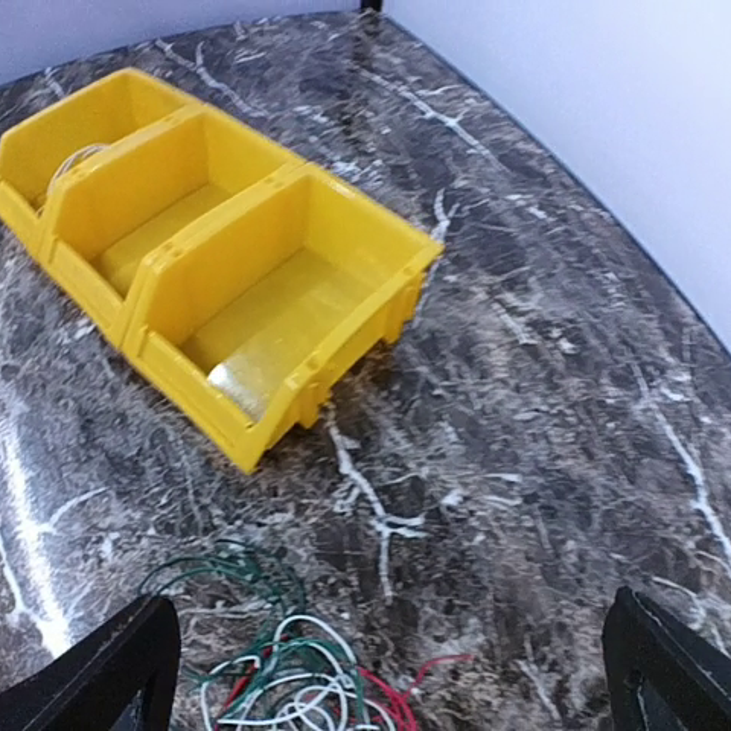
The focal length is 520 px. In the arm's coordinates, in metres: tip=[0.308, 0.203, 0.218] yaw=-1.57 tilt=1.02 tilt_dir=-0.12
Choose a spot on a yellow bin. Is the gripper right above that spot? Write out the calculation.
Yellow bin: pixel (239, 273)
Going straight down, the gripper lands at: (322, 651)
Gap right in the picture ≈ -0.075 m
Gap up in the picture ≈ 0.241 m
Picture right, in the arm's axes = (cos(yaw), sin(yaw)) = (cos(-1.57), sin(-1.57)) = (0.001, -1.000)
Picture up, in the arm's axes = (-sin(yaw), cos(yaw)) = (1.000, 0.001)
Move = gap right · picture right + gap up · picture up = -0.075 · (0.001, -1.000) + 0.241 · (1.000, 0.001) = (0.241, 0.075) m
New position = tip + move = (0.308, 0.203) + (0.241, 0.075) = (0.549, 0.278) m
Distance to move = √(0.241² + 0.075²) = 0.252 m
Lined up (within 0.02 m)? 0.252 ≥ 0.02, so no
